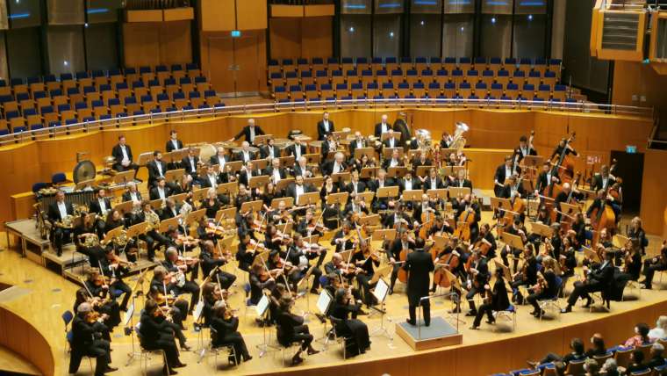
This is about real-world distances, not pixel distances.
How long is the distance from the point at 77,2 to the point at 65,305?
11899 millimetres

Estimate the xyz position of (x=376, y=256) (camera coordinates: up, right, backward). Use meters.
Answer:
(-1.26, 0.78, -15.92)

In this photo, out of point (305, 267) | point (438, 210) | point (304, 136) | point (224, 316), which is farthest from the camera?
point (304, 136)

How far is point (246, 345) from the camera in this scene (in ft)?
45.5

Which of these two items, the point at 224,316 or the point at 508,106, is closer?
the point at 224,316

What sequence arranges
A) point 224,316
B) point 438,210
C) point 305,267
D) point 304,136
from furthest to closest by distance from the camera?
point 304,136
point 438,210
point 305,267
point 224,316

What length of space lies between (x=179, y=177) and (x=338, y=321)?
7.51 m

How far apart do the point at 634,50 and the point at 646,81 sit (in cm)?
355

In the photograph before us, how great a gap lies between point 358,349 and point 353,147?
8.98m

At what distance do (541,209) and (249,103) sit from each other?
11551 millimetres

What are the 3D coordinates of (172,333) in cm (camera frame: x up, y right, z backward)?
(-220, -244, -1313)

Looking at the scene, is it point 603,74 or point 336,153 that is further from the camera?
point 603,74

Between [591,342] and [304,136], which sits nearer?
[591,342]

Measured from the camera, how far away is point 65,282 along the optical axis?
671 inches

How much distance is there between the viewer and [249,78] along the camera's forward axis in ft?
92.8

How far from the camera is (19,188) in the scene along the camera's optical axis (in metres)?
20.2

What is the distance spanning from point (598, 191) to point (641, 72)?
5433 millimetres

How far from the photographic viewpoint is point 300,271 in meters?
15.9

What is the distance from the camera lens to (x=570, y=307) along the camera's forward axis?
15.5 meters

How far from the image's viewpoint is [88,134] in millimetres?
21422

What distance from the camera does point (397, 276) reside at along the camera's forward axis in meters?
16.7

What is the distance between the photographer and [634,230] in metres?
17.1

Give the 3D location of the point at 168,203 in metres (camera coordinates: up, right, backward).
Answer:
(-0.31, -3.35, -17.66)
